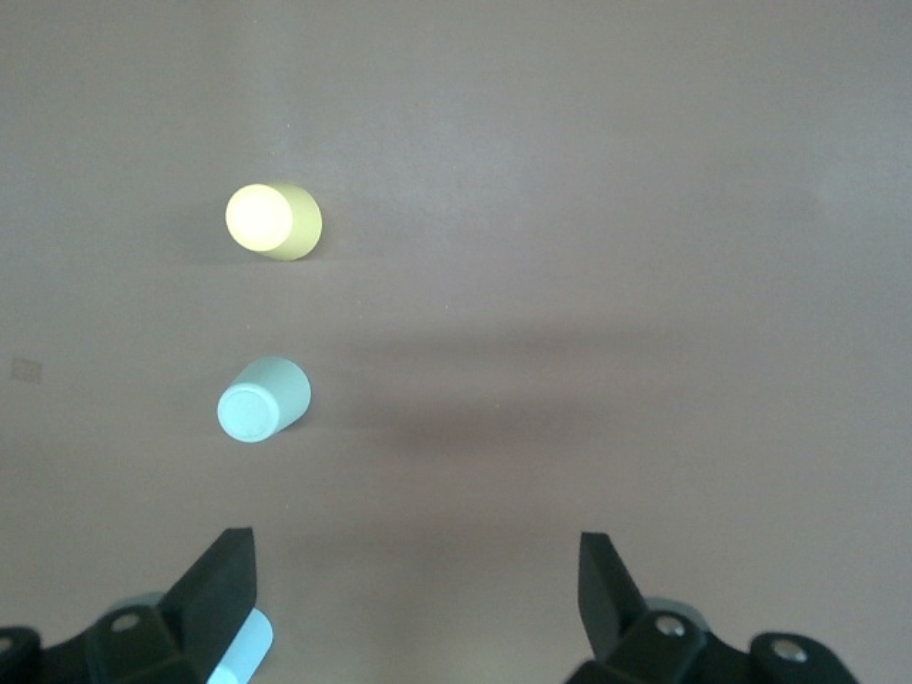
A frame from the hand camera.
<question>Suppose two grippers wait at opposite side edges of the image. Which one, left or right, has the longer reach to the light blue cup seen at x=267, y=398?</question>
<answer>right</answer>
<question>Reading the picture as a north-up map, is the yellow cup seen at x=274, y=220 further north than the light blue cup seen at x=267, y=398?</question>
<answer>yes</answer>
